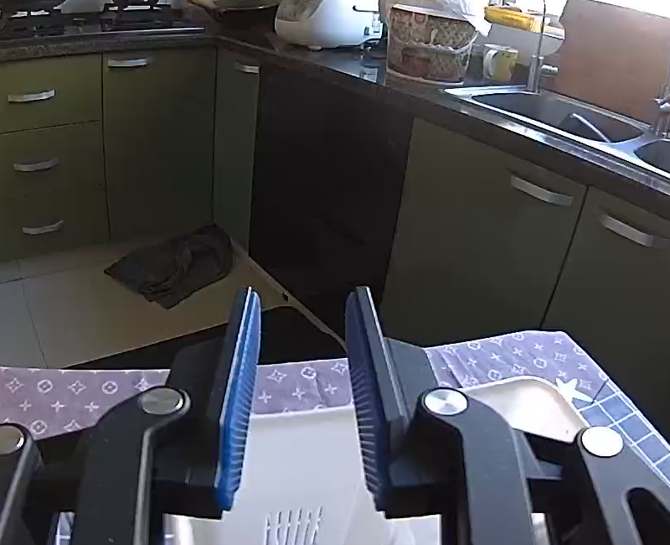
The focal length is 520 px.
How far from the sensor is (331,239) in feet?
4.461

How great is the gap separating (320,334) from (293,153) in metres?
0.534

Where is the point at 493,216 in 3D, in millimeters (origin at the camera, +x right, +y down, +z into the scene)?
(295, -96, 924)

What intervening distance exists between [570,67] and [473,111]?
482mm

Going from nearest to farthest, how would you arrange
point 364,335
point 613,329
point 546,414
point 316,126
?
1. point 364,335
2. point 546,414
3. point 613,329
4. point 316,126

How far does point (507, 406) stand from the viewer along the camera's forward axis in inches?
7.67

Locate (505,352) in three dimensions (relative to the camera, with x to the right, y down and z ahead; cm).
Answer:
(15.7, 7.8, 45.7)

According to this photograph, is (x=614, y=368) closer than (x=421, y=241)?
Yes

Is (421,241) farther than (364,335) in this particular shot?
Yes

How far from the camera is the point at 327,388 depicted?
40.0 cm

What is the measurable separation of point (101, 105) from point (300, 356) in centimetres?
97.1

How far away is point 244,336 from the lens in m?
0.101

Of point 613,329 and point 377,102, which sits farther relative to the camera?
point 377,102

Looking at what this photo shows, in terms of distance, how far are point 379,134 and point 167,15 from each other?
1075 millimetres

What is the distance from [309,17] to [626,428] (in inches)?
50.93

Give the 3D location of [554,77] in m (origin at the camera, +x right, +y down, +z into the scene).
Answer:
(0.587, -0.486, 1.199)

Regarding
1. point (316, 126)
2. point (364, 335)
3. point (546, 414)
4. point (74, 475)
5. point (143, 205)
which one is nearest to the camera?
point (74, 475)

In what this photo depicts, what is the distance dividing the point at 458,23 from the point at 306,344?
954 mm

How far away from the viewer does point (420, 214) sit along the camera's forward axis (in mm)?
1076

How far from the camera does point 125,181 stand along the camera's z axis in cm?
161.3

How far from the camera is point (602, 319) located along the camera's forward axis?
31.05 inches

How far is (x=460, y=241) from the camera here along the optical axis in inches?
39.67

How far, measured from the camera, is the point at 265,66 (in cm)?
136.4
